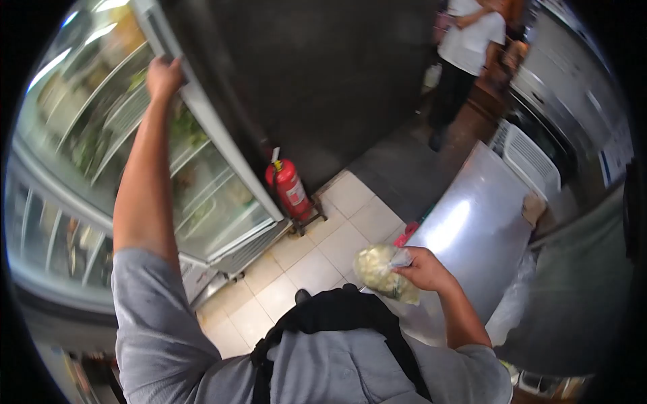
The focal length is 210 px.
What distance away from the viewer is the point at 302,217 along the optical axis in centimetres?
138.2

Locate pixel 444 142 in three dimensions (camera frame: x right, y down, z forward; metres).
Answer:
(1.155, -0.647, 1.666)

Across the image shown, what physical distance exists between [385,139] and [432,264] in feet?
5.197

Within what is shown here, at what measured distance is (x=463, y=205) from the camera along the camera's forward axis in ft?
1.984

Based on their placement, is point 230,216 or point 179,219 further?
point 230,216

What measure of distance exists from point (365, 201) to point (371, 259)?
111.4cm

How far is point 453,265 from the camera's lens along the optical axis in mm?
584

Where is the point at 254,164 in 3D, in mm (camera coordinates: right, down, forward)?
(-423, -279, 1203)

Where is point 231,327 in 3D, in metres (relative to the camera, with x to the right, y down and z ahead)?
(-0.701, 0.895, 1.273)

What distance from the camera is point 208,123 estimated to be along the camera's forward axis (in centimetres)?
43.2

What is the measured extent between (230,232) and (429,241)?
0.959m

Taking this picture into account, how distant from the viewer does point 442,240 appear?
584mm

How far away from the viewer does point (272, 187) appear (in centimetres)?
96.7

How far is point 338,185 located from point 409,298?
1230 millimetres

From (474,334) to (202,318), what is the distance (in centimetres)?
178.5

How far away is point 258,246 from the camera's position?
3.948ft

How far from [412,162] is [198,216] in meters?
1.649

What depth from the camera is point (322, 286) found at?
50.81 inches

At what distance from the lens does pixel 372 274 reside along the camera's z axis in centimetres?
41.7
